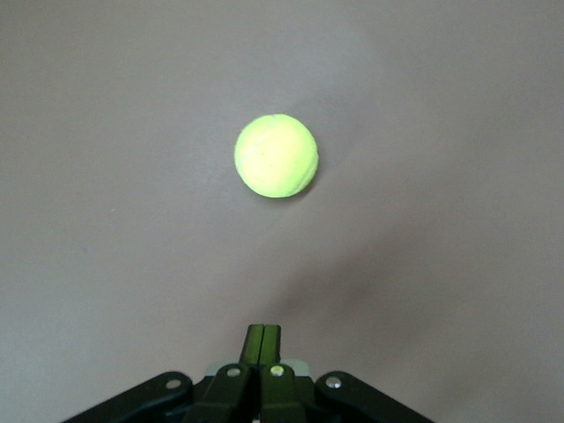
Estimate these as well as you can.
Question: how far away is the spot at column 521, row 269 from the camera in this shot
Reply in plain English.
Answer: From the viewpoint of this photo, the spot at column 521, row 269 is 308 mm away.

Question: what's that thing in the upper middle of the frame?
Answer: A yellow-green tennis ball.

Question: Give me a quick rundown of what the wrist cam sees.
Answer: A bright yellow-green tennis ball sits on a plain grey surface, ahead of the gripper. The black gripper fingers are at the bottom edge and look closed, with nothing held between them. Nothing else is on the surface.

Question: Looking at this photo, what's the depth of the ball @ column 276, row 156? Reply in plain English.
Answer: The distance from the camera to the ball @ column 276, row 156 is 257 mm.

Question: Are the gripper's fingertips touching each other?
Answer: Yes, they look closed together.

